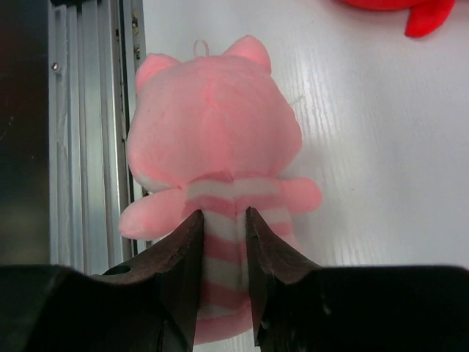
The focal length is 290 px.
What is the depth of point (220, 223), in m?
0.138
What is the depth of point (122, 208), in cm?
30.9
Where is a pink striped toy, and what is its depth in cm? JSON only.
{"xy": [215, 132], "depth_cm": 15.4}
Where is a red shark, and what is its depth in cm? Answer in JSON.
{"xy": [429, 14], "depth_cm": 25.7}
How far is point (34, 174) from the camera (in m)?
0.341
